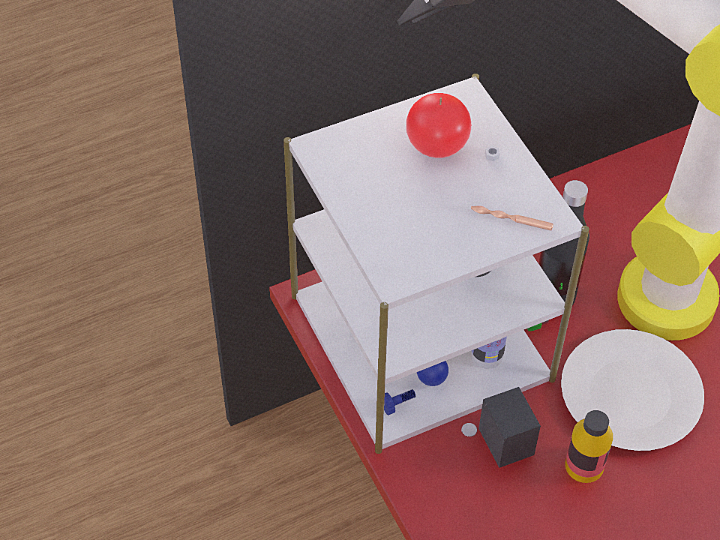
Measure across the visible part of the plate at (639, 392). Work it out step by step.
True size ≈ 18.8 cm
Endpoints: (575, 348), (692, 429)
Size in pixels = √((692 − 575)² + (429 − 348)²) = 142 px
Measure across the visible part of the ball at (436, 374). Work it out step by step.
True size ≈ 3.9 cm
Endpoints: (421, 381), (448, 370)
Size in pixels = √((448 − 421)² + (381 − 370)²) = 29 px
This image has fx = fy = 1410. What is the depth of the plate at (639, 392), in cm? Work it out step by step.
Distance from the camera = focal length × true size ÷ size in pixels = 1410 × 18.8 ÷ 142 = 186.7 cm
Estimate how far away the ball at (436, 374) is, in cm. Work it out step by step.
Distance from the camera = focal length × true size ÷ size in pixels = 1410 × 3.9 ÷ 29 = 189.6 cm
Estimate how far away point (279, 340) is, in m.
2.56
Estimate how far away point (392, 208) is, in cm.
165.8
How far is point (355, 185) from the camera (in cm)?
167.9
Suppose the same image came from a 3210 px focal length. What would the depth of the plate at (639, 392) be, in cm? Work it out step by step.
Distance from the camera = focal length × true size ÷ size in pixels = 3210 × 18.8 ÷ 142 = 425.0 cm
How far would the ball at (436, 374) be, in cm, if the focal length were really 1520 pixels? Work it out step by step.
Distance from the camera = focal length × true size ÷ size in pixels = 1520 × 3.9 ÷ 29 = 204.4 cm
